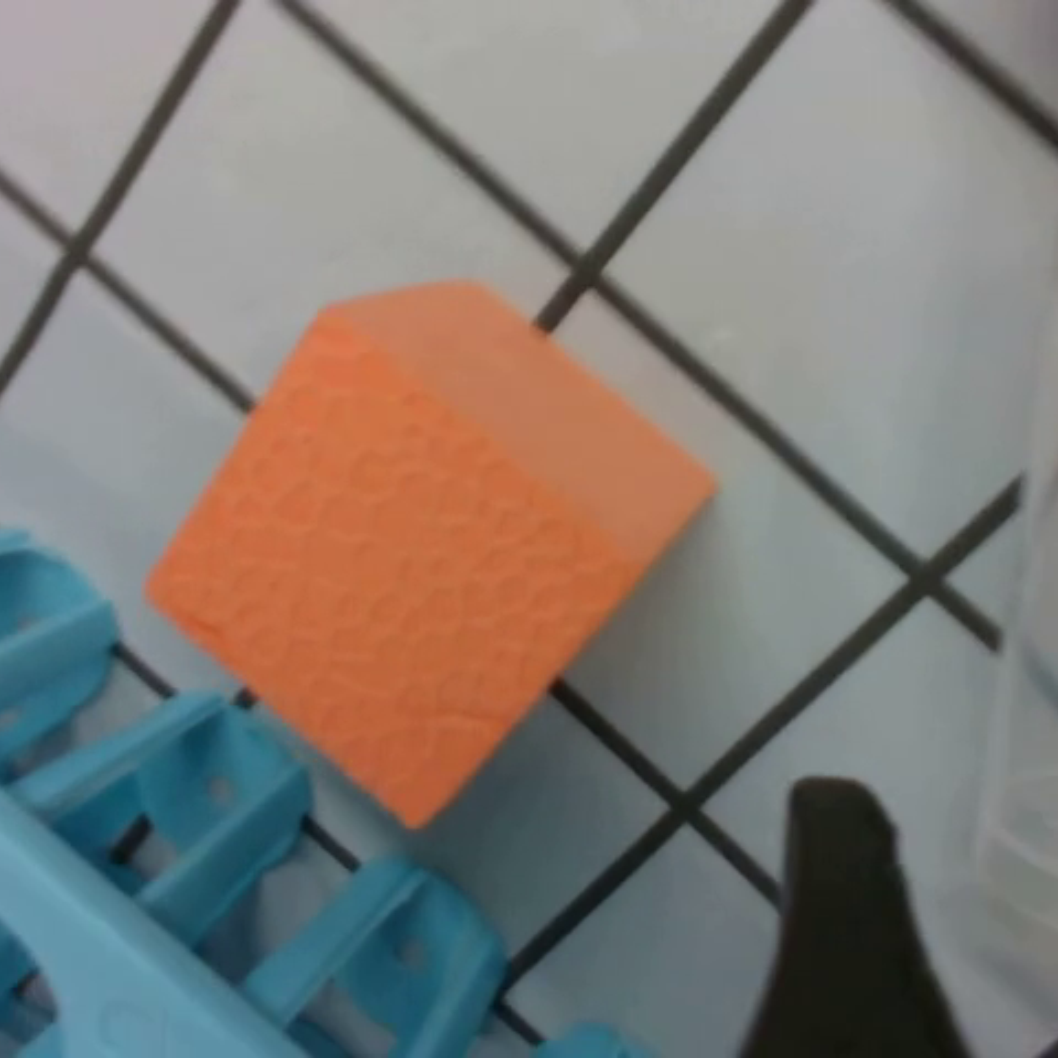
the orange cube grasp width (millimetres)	37
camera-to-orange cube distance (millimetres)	124
